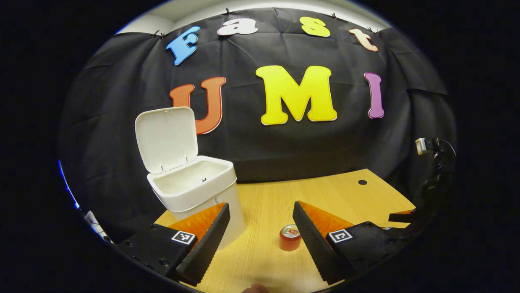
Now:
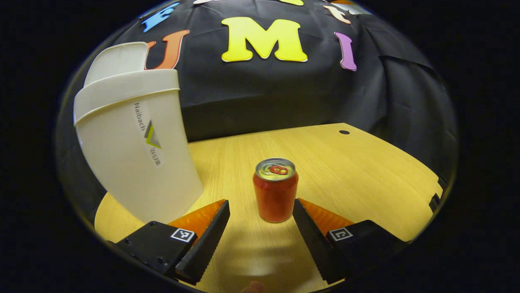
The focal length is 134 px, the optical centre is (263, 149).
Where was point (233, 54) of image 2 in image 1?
[271, 117]
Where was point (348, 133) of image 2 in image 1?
[365, 183]
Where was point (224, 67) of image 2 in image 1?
[263, 128]
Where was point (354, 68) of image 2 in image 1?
[381, 114]
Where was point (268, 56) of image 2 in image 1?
[301, 118]
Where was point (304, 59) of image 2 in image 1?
[334, 116]
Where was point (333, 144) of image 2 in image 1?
[346, 196]
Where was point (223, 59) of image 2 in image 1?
[262, 122]
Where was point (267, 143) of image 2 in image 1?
[296, 192]
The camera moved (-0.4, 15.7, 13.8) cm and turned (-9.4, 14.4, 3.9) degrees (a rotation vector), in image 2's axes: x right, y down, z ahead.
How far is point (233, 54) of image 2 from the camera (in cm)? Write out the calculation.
In image 1: (271, 117)
Lens distortion: too large to triangulate
Depth by eye: about 37.4 cm
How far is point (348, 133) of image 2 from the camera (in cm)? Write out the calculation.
In image 1: (365, 183)
Lens distortion: too large to triangulate
Depth by eye: about 56.3 cm
